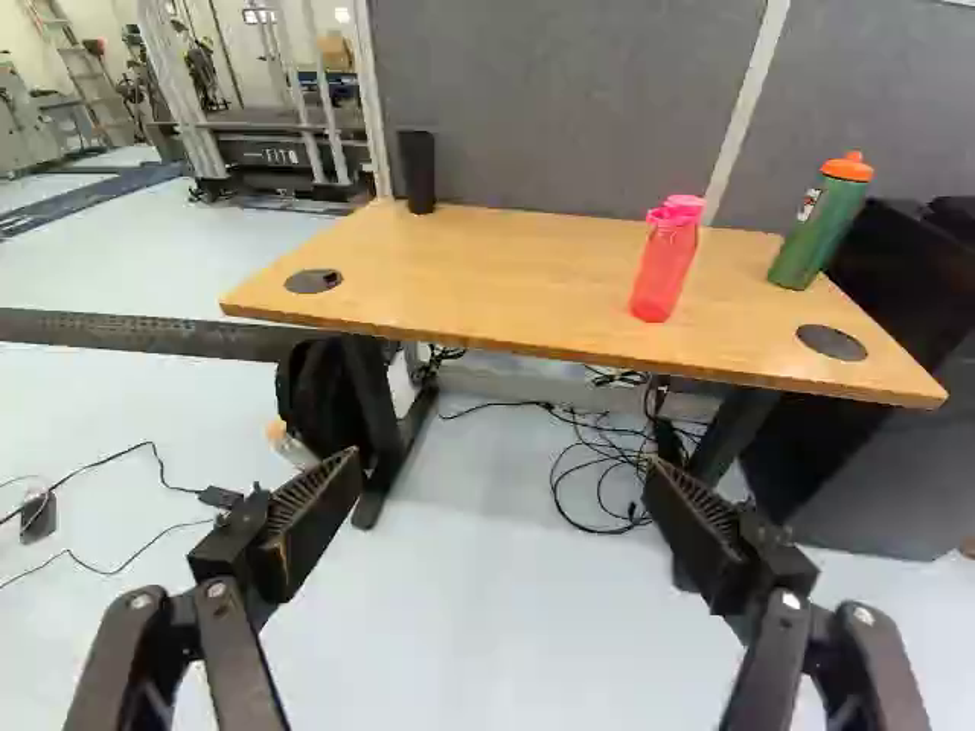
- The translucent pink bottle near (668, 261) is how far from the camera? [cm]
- 49.5 cm, roughly.
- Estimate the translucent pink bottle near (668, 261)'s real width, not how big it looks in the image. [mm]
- About 66 mm across.
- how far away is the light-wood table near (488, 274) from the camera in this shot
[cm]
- 66.1 cm from the camera.
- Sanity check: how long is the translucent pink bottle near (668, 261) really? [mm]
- Probably 171 mm.
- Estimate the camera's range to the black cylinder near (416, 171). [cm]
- It's about 82.6 cm away.
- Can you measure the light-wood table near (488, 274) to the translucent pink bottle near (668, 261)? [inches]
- It comes to 12.0 in.
